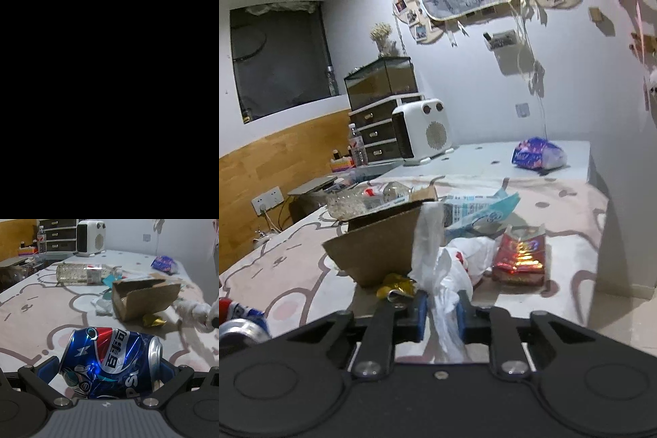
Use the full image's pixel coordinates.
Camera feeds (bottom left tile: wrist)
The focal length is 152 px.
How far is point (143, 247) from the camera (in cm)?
101.1
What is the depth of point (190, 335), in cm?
30.3
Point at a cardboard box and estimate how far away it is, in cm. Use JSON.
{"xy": [145, 298], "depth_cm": 29.6}
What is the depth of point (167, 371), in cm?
10.2
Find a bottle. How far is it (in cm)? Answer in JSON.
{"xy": [82, 274], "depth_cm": 48.9}
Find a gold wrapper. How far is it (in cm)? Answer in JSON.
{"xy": [153, 321], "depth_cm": 30.1}
